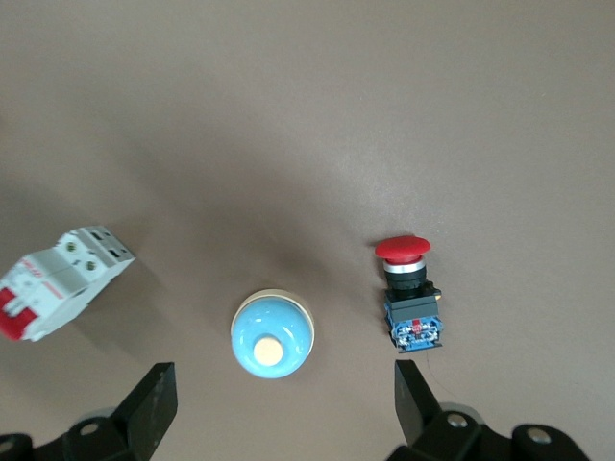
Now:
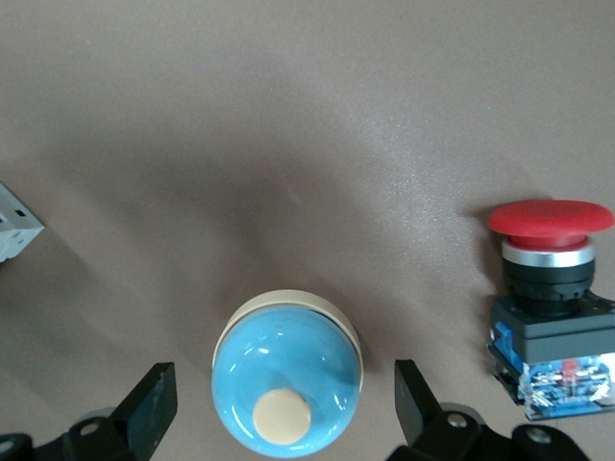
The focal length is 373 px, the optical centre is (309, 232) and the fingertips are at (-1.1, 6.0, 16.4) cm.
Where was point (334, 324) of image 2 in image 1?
[297, 306]
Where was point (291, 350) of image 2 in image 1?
[273, 319]
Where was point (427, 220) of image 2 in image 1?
[346, 249]
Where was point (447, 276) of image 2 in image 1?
[359, 279]
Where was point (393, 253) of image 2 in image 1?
[329, 267]
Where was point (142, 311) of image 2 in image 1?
[190, 304]
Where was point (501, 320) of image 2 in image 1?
[386, 302]
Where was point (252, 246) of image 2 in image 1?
[251, 265]
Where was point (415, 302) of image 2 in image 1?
[343, 294]
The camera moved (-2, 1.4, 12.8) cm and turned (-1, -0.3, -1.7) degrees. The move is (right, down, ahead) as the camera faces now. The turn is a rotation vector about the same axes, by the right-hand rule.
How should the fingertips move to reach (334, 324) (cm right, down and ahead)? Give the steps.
Match in image 1: (297, 306)
Lens distortion: small, but the shift is too small to rely on once the turn is undone
Estimated depth ≈ 14.8 cm
Right of the camera = (x - centre x) * depth / focal length = (334 - 309) * 14.8 / 373 = 1.0 cm
Down from the camera = (y - centre y) * depth / focal length = (324 - 232) * 14.8 / 373 = 3.7 cm
Offset = (right, down, depth) - fingertips = (1.0, 3.7, 14.8) - (-1.1, 6.0, 16.4) = (2.1, -2.3, -1.6) cm
Between the fingers? no
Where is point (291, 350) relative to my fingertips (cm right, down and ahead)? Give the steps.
Match in image 1: (273, 319)
Lens distortion: small
With the camera's turn undone = (273, 319) rotated by (1, 0.3, 1.7) degrees = (273, 311)
Parallax in y = 311 - 350 = -39 px
Pixels from centre = 311 - 232 = 79 px
Depth = (focal length * move down - pixels from centre * move ahead) / parallax = (373 * 1.4 - 79 * 12.8) / (-39) = (522.2 - 1011.2) / (-39) = -489 / (-39) = 12.5 cm
Right of the camera = (x - centre x) * depth / focal length = (291 - 309) * 12.5 / 373 = -0.6 cm
Down from the camera = (y - centre y) * depth / focal length = (350 - 232) * 12.5 / 373 = 4.0 cm
Offset = (right, down, depth) - fingertips = (-0.6, 4.0, 12.5) - (-1.1, 6.0, 16.4) = (0.5, -2.0, -3.9) cm
Between the fingers? no
